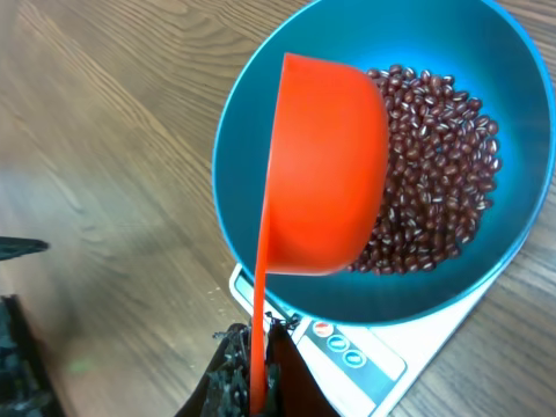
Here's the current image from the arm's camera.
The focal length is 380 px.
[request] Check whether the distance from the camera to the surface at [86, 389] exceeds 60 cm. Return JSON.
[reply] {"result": false}
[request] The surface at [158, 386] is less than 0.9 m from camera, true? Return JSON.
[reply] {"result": true}
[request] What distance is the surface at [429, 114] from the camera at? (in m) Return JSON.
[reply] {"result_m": 0.209}
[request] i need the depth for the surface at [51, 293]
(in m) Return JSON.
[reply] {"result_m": 0.505}
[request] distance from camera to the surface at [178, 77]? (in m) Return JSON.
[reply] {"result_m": 0.409}
